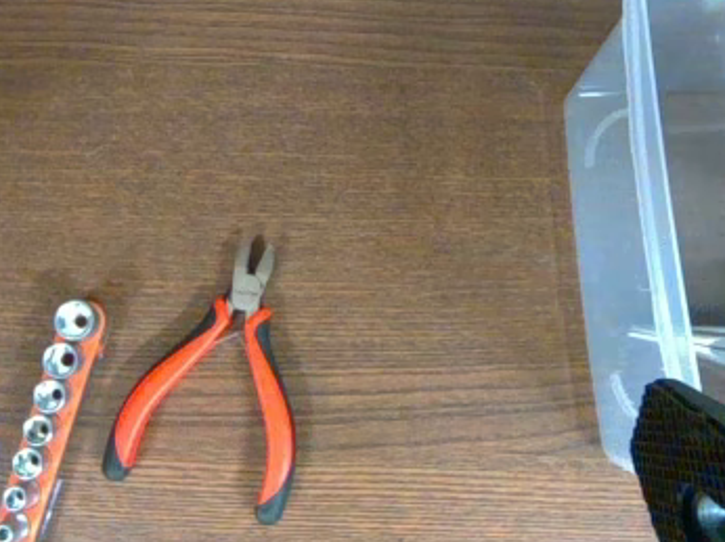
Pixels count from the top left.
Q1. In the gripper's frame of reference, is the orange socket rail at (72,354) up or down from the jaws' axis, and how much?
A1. Move 11.1 cm down.

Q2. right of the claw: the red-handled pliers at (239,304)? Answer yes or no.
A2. no

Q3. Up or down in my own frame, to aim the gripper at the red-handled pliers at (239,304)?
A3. The gripper should go down.

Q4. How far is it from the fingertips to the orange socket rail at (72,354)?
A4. 20.5 cm.

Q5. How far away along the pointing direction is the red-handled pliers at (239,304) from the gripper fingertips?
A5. Something like 16.1 cm.

